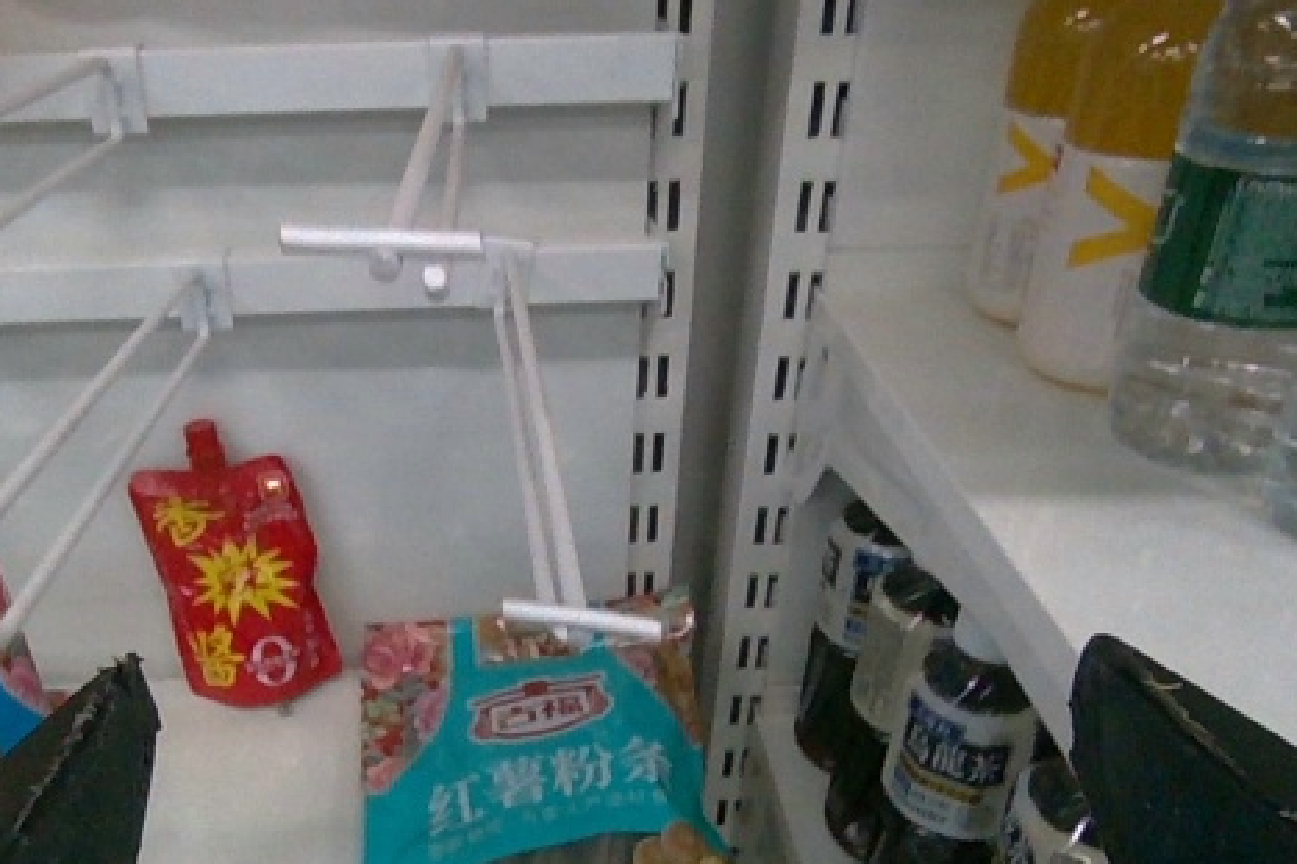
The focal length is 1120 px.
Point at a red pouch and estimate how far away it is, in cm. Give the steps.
Pixel: (231, 537)
Opposite edges: (164, 586), (312, 539)
Size in pixels = sqrt((312 - 164)^2 + (586 - 539)^2) = 155 px
Real size ≈ 8.9 cm
Distance = focal length * real size / size in pixels = 1120 * 8.9 / 155 = 64.3 cm
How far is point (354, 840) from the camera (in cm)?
57.4
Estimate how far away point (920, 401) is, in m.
0.478
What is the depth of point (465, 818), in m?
0.543
